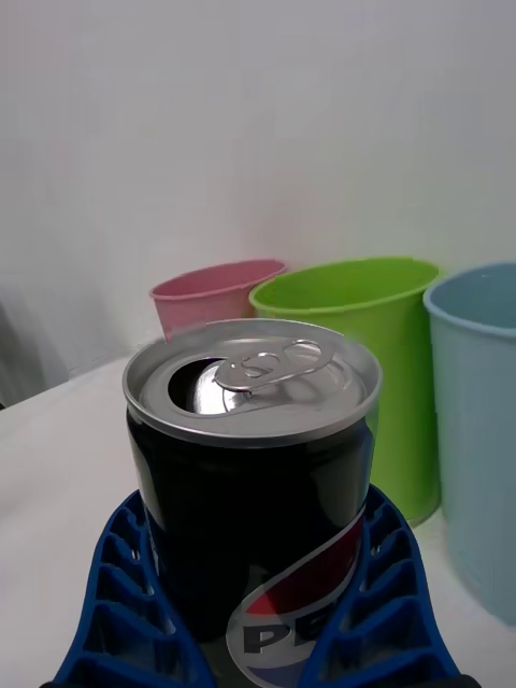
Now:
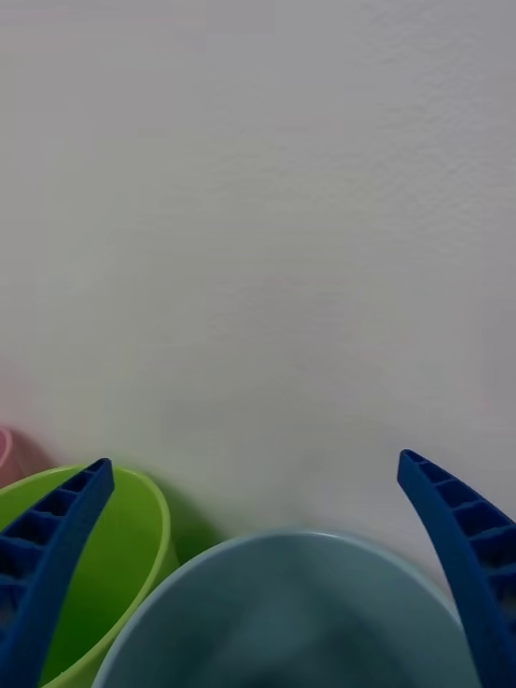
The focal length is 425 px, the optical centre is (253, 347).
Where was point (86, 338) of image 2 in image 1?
[371, 156]
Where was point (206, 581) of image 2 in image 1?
[474, 287]
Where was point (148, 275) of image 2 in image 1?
[442, 84]
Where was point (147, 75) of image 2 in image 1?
out of view
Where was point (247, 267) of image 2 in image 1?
out of view
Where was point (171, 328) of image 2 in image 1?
[452, 123]
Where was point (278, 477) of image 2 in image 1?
out of view
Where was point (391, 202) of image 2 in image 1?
out of view
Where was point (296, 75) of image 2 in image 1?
out of view
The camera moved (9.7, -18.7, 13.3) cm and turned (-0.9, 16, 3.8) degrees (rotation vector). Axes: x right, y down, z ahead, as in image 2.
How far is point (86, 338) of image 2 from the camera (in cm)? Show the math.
Match in image 1: (371, 156)
Lens distortion: small
Without the rotation = (371, 156) rotated by (0.9, -16, -3.8) degrees = (237, 151)
Disparity in y = 151 - 338 = -187 px
Pixels from centre = 151 - 347 = -196 px
Depth = (focal length * move down - pixels from centre * move ahead) / disparity = (425 * (-18.7) - (-196) * 13.3) / (-187) = (-7947.5 - (-2606.8)) / (-187) = -5340.7 / (-187) = 28.6 cm
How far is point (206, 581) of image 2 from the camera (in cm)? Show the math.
Match in image 1: (474, 287)
Lens distortion: small
Without the rotation = (474, 287) rotated by (0.9, -16, -3.8) degrees = (336, 277)
Disparity in y = 277 - 581 = -304 px
Pixels from centre = 277 - 347 = -70 px
Depth = (focal length * move down - pixels from centre * move ahead) / disparity = (425 * (-18.7) - (-70) * 13.3) / (-304) = (-7947.5 - (-931)) / (-304) = -7016.5 / (-304) = 23.1 cm
